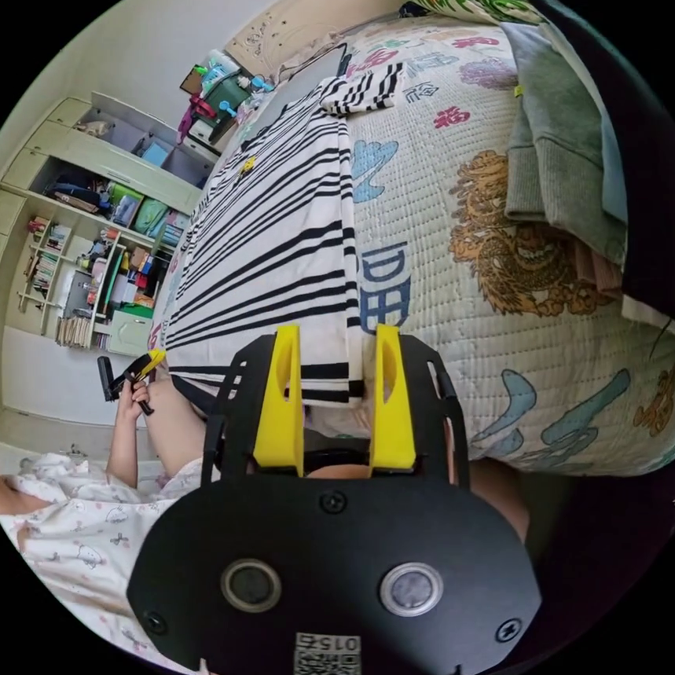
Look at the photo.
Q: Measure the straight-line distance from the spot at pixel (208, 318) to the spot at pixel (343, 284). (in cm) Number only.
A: 34.6
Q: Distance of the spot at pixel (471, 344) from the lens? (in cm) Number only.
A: 17.3
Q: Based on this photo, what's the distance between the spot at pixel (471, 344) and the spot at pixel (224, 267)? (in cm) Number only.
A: 48.5
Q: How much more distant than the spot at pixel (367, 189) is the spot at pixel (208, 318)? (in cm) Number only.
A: 16.9
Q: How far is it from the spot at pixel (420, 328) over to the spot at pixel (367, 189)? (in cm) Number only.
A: 21.6
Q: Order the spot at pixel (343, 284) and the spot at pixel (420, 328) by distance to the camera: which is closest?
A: spot at pixel (420, 328)
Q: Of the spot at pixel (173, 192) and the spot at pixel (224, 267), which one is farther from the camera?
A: spot at pixel (173, 192)
